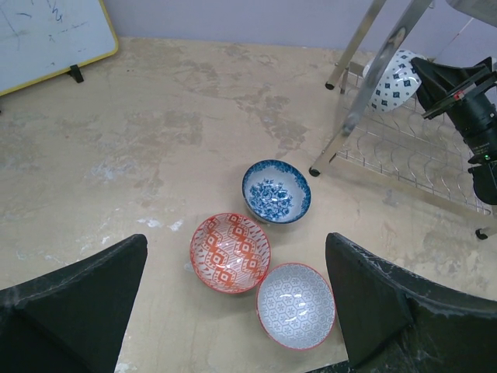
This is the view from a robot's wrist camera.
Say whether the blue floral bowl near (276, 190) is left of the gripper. No
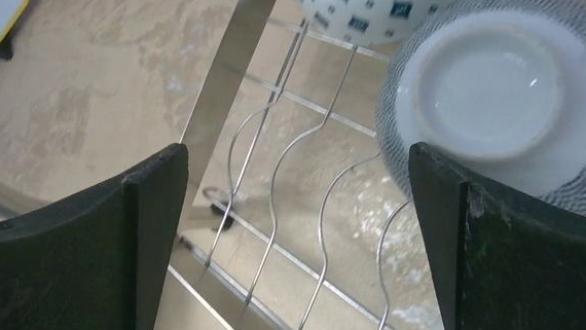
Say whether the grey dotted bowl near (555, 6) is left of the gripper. No
